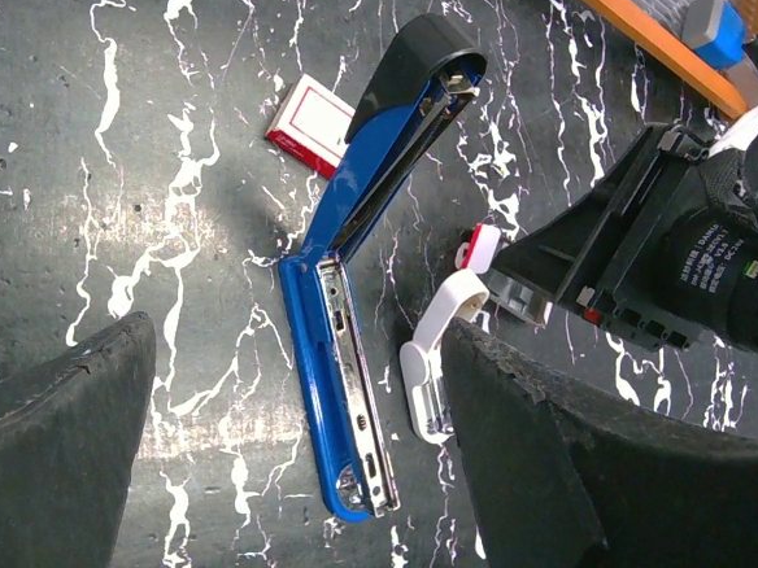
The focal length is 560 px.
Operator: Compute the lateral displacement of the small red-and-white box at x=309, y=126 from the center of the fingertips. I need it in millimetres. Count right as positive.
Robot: 5
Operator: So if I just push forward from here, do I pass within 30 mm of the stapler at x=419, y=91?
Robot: no
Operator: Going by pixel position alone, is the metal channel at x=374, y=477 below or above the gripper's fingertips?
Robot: below
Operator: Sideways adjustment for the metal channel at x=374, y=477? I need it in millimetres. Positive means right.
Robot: 39
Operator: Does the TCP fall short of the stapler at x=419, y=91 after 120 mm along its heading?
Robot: no
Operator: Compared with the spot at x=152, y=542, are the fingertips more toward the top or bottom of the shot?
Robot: top
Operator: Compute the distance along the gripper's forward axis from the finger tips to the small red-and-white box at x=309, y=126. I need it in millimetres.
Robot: 173
